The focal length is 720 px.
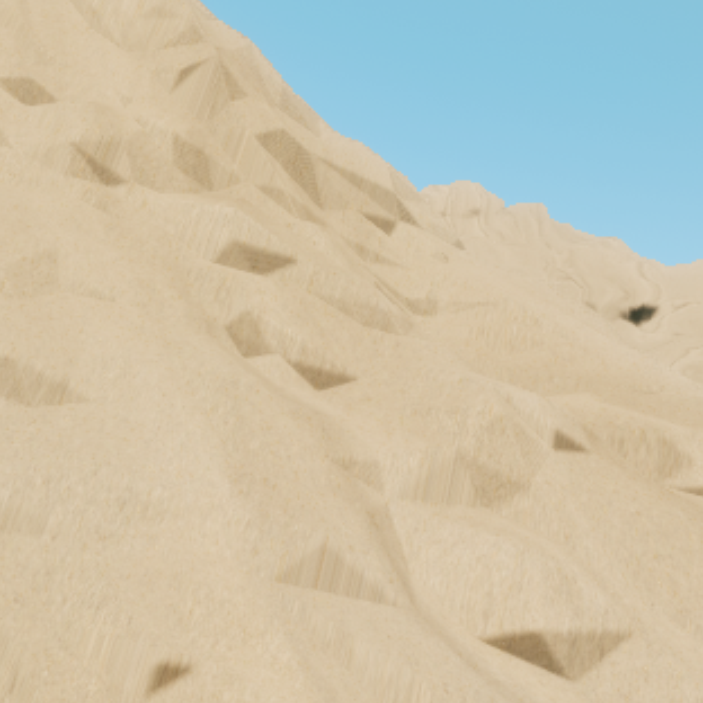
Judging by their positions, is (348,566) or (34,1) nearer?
(348,566)

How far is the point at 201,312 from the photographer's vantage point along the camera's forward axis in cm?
280

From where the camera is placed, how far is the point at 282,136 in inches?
158

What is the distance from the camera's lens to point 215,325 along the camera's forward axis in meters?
2.82

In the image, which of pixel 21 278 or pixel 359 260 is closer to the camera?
pixel 21 278

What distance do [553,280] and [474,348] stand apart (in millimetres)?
50101

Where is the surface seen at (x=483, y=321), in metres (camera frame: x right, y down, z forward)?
(0.65, -0.18, 3.97)

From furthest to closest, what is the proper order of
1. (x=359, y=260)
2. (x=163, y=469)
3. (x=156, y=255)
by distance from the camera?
(x=359, y=260) → (x=156, y=255) → (x=163, y=469)

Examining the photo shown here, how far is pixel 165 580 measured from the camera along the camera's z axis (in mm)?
1863

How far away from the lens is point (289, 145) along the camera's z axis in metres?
4.03

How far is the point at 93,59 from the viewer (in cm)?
387

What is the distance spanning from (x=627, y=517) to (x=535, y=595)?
579mm

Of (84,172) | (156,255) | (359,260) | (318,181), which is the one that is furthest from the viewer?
(318,181)

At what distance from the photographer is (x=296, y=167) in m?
4.03

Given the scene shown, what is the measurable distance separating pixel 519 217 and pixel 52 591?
2313 inches

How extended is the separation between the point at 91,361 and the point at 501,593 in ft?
4.77

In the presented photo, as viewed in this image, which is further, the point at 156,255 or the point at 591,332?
the point at 591,332

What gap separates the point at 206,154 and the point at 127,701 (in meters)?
2.77

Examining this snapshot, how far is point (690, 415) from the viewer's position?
132 inches

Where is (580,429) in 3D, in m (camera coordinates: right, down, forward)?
(0.84, 0.28, 3.01)

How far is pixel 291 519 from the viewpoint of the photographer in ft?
6.94

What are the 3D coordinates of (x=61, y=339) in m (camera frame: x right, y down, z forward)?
(-0.97, -0.04, 2.27)

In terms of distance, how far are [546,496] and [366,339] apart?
97 centimetres
